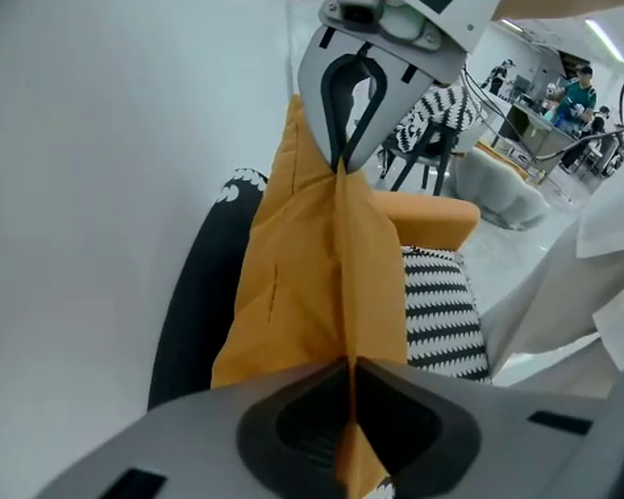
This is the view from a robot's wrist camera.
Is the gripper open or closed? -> Closed, pinching orange fabric.
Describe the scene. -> A gripper is pinching a piece of orange fabric above a seat with a black and white pattern, next to a pale wall. Behind it is a bright room with a patterned chair, a pale scalloped object on the floor, and people near a cluttered worktable.
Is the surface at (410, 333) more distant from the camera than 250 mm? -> yes
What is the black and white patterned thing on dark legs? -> It is a chair with a black and white patterned cover.
